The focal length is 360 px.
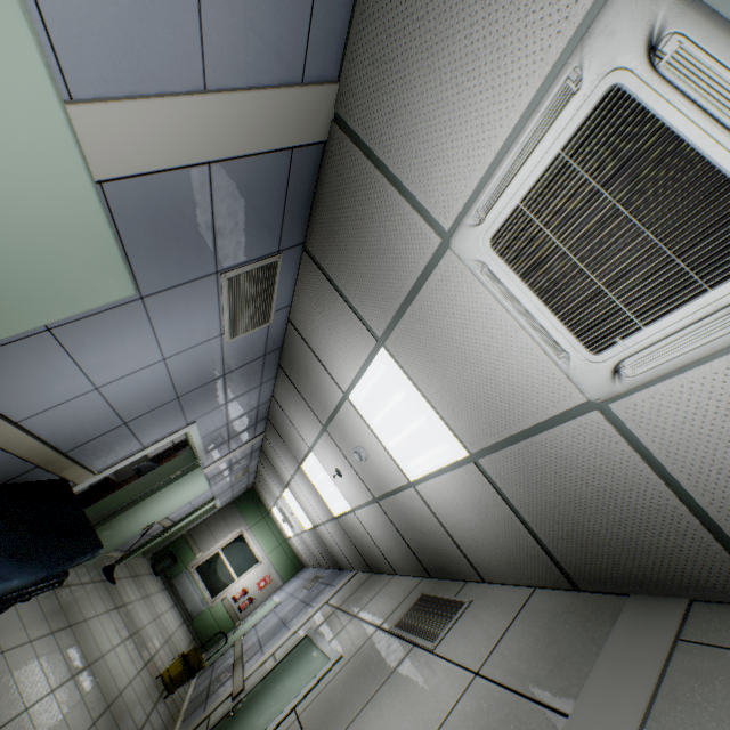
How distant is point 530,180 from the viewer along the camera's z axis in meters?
1.33

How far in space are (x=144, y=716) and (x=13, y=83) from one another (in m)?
6.87

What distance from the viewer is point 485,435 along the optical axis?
2.22 metres

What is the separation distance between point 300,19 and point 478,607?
3.77 meters

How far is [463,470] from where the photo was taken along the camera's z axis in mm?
2566

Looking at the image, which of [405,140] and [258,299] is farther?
[258,299]

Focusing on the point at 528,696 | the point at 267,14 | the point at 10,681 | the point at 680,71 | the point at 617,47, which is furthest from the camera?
the point at 10,681

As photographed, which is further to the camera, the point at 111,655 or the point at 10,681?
the point at 111,655

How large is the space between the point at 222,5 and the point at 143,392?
275cm

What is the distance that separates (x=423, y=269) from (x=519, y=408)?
91cm

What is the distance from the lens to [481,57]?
1318mm

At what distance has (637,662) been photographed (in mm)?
1580

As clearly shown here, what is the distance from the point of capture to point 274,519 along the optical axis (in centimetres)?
1167

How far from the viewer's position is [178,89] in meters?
1.46

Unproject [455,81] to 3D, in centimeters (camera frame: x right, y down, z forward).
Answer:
(35, -111, 142)

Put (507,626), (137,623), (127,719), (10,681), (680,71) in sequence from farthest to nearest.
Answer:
(137,623) > (127,719) > (10,681) > (507,626) > (680,71)

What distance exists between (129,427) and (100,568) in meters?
4.74

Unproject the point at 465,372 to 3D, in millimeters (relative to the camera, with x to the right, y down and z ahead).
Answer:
(583, 43, 2107)

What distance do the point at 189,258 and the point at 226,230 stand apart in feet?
0.91

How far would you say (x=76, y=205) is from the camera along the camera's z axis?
140 centimetres

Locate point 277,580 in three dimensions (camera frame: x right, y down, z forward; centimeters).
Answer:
(-266, 655, 1112)

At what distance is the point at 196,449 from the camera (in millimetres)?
5203

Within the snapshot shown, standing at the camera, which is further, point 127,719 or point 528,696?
point 127,719
